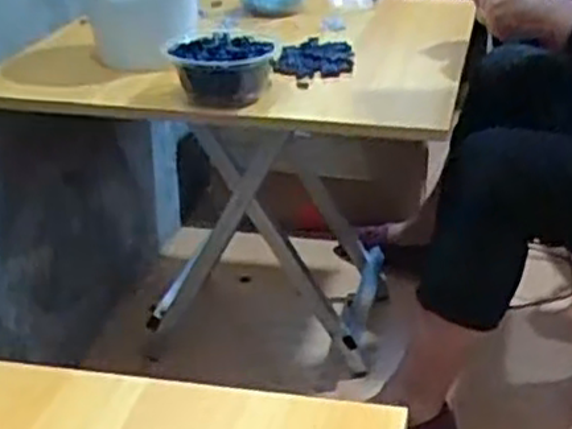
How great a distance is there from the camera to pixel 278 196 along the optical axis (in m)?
1.73

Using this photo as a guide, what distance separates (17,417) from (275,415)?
0.16 metres

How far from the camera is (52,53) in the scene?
1.14 metres

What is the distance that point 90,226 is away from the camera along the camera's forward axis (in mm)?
1453

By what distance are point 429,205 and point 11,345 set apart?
0.74 meters

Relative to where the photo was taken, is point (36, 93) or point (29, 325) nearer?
point (36, 93)

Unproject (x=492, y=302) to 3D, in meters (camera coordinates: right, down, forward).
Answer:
(0.260, 0.112, 1.068)

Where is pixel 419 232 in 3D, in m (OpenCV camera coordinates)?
(0.248, 0.035, 1.588)

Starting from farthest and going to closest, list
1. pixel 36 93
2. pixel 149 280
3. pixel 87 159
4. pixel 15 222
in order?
pixel 149 280, pixel 87 159, pixel 15 222, pixel 36 93

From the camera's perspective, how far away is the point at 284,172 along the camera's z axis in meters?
1.68

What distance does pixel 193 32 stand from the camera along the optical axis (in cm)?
126.0

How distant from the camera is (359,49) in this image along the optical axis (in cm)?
118.4

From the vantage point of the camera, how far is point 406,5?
141.0 centimetres

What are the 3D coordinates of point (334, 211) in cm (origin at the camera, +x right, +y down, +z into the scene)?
(10.4, -0.4, 181.9)

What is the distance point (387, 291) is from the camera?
1.49 m

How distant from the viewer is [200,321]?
1441 millimetres

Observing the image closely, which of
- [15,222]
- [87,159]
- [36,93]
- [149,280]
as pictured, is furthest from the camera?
[149,280]

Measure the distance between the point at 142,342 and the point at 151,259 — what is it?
0.892 feet

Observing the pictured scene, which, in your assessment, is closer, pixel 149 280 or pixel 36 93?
pixel 36 93

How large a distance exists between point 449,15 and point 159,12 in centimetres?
46.0

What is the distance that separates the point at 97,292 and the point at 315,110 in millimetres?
643

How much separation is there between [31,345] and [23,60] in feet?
1.38
